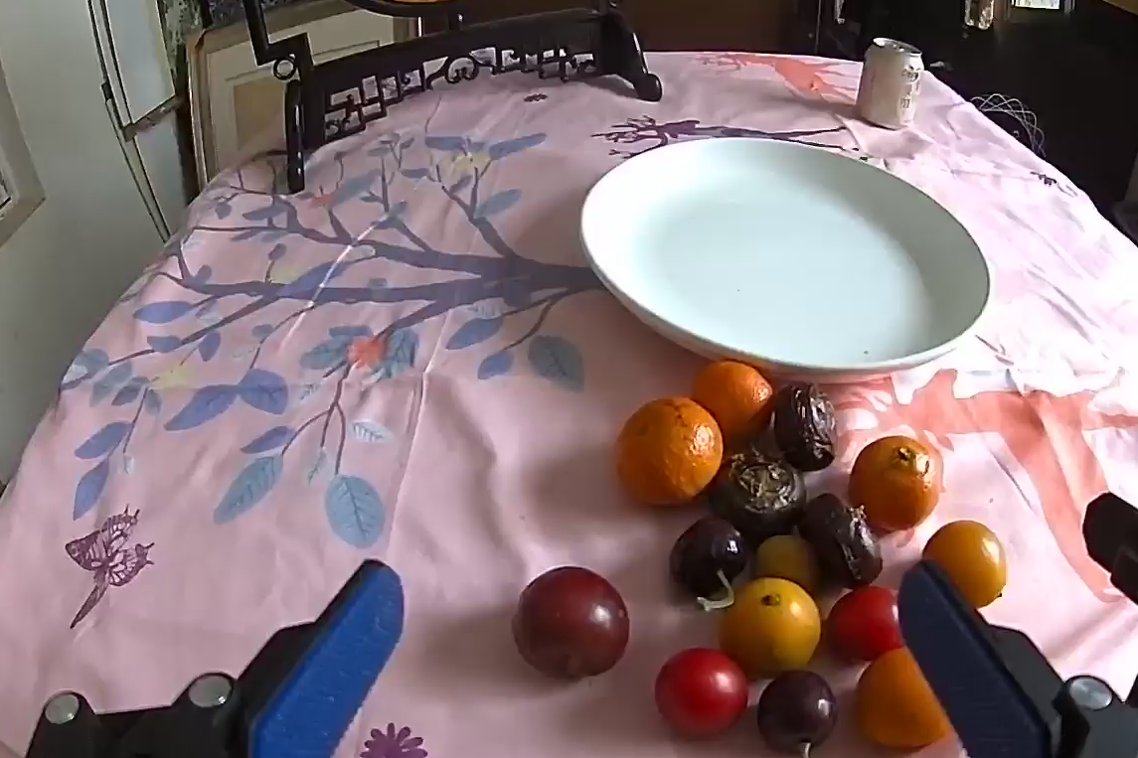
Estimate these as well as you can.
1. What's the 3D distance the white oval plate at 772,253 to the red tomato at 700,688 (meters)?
0.279 m.
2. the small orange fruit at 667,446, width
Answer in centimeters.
4.3 cm.
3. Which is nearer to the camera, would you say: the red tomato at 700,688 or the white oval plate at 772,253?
The red tomato.
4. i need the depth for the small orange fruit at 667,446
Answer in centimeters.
23.9 cm.
